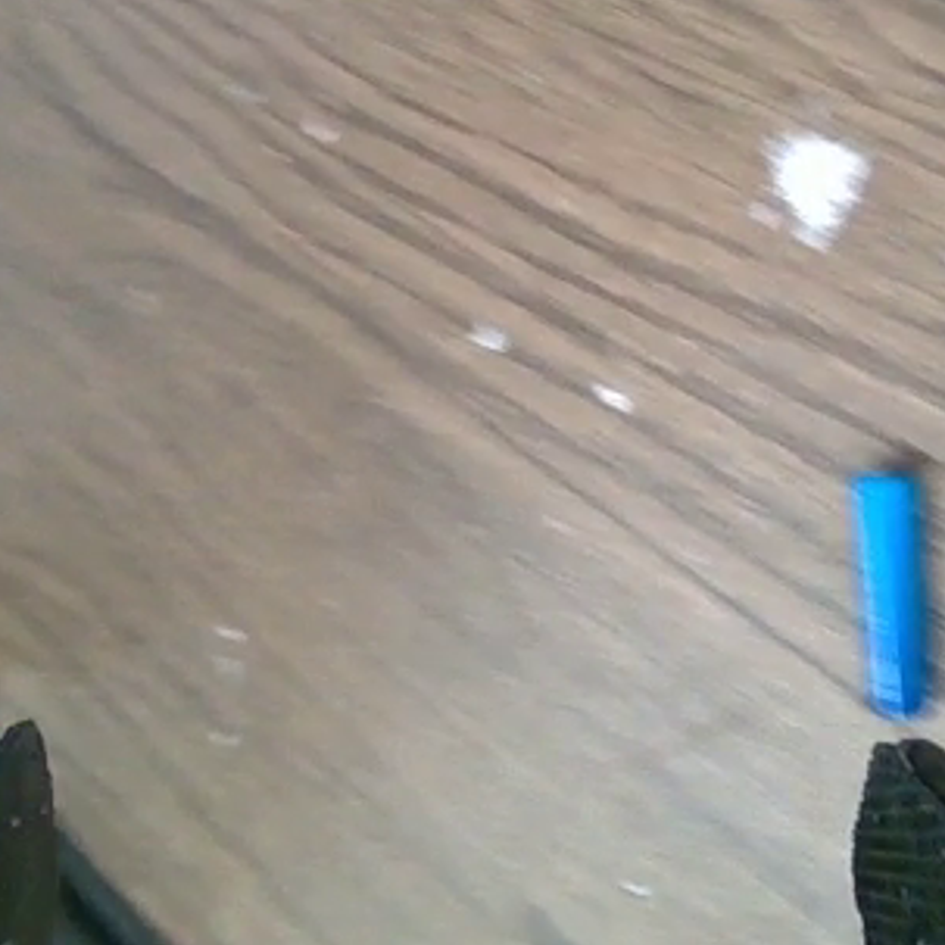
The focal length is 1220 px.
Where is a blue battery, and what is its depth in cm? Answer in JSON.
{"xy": [881, 494], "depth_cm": 21.5}
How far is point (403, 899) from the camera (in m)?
0.286
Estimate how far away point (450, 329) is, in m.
0.274
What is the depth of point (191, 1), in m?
0.315
